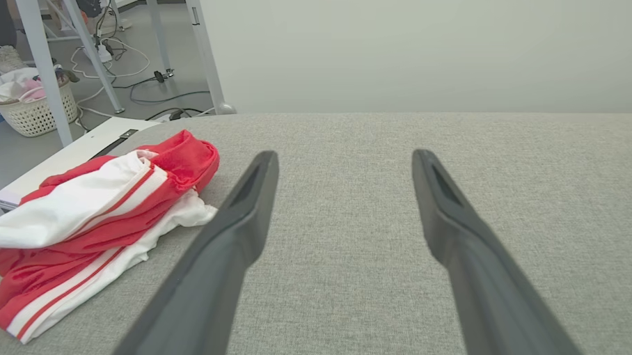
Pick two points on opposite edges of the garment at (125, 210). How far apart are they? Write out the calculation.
Actual size ≈ 18.1 cm
Edge pixels: (0, 281), (218, 159)
Size in the image = √((218 - 0)² + (281 - 159)²) = 250 px
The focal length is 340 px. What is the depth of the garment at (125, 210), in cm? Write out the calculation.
Distance from the camera = focal length × actual size / size in the image = 340 × 18.1 / 250 = 24.6 cm
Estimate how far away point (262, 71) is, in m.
0.706
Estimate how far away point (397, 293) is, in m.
0.238
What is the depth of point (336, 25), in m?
0.628
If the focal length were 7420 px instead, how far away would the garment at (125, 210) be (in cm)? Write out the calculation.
Distance from the camera = focal length × actual size / size in the image = 7420 × 18.1 / 250 = 537.2 cm
